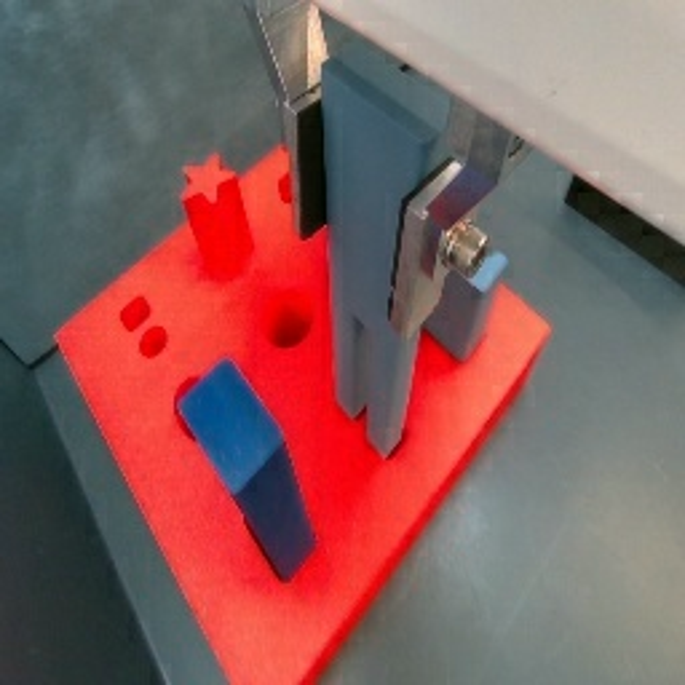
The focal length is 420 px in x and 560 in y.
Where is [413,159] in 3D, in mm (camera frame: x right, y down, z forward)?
(21, -37, 110)

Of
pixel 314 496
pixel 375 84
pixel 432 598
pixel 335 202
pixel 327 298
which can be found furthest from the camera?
pixel 327 298

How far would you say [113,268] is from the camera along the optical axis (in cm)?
34.9

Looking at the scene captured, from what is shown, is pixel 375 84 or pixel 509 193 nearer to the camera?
pixel 375 84

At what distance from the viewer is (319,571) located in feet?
0.68

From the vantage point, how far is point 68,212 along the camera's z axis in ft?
1.08

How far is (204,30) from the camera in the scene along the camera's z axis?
366 mm

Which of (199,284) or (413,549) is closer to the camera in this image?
(413,549)

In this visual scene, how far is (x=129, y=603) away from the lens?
252 mm

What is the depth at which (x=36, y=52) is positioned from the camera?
31.4 cm

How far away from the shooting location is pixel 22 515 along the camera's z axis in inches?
8.97

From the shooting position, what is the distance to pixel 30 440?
273 mm

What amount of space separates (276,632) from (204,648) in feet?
0.23

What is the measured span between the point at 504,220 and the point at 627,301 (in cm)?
10.6

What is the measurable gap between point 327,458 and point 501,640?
0.407ft

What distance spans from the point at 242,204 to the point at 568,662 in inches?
10.94

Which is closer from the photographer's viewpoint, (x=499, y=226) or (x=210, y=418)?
(x=210, y=418)

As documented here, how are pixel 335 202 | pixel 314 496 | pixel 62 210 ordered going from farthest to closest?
pixel 62 210
pixel 314 496
pixel 335 202

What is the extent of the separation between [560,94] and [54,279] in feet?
1.22

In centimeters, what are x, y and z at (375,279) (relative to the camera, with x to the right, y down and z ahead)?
(1.5, -1.8, 15.0)

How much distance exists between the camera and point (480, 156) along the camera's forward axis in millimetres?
97

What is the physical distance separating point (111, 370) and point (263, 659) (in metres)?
0.16

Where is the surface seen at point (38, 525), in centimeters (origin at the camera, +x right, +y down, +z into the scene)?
(-16.6, 7.6, 23.3)
